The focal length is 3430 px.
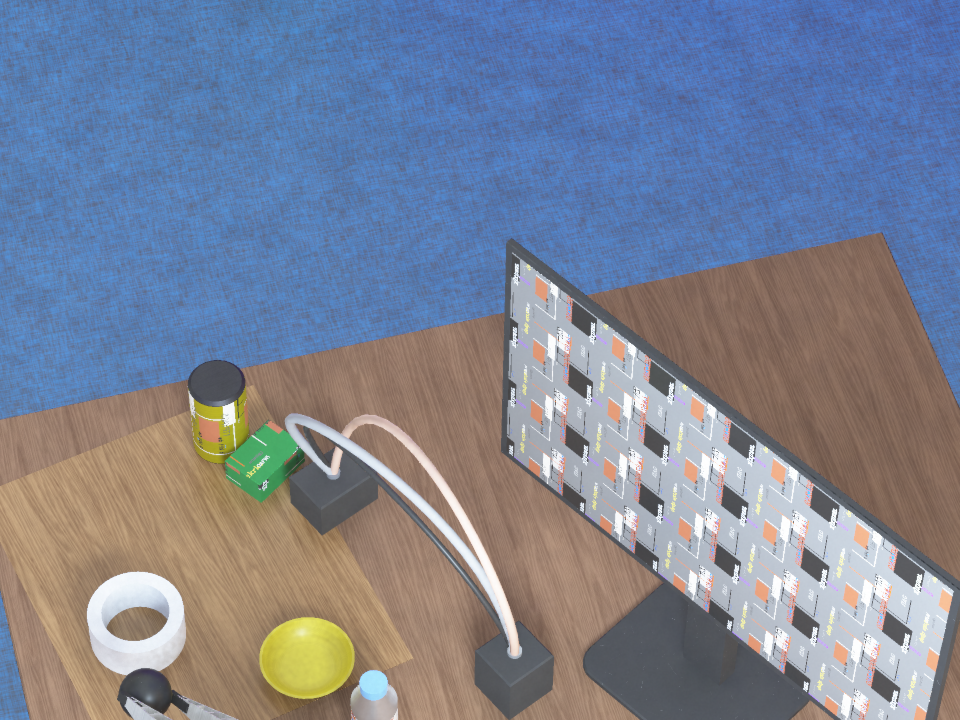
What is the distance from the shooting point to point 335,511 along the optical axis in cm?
392.1

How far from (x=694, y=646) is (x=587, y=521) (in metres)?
0.233

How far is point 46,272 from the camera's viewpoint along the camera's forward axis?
520.6cm

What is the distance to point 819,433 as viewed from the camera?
4.033 meters

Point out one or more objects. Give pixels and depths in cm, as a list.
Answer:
- ball (148, 689): 360.9 cm
- bottle (374, 698): 368.4 cm

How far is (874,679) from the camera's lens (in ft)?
11.551

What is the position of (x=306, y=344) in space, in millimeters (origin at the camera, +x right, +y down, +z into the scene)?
(-259, -23, 5129)

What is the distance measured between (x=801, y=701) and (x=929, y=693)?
36.4cm

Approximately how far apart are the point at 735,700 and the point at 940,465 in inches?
16.31

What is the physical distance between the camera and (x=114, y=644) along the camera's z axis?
379.3cm

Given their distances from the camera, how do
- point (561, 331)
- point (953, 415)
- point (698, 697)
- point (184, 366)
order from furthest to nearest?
point (184, 366) > point (953, 415) > point (698, 697) > point (561, 331)

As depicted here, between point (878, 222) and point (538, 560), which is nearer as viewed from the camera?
point (538, 560)

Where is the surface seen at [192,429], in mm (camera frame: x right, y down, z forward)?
(-333, 81, 3977)

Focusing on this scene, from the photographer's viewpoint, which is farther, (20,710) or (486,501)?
(20,710)

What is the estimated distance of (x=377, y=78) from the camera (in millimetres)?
5446

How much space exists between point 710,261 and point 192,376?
1.485m

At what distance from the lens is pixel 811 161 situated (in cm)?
535.2

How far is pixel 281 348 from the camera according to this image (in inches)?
201.75
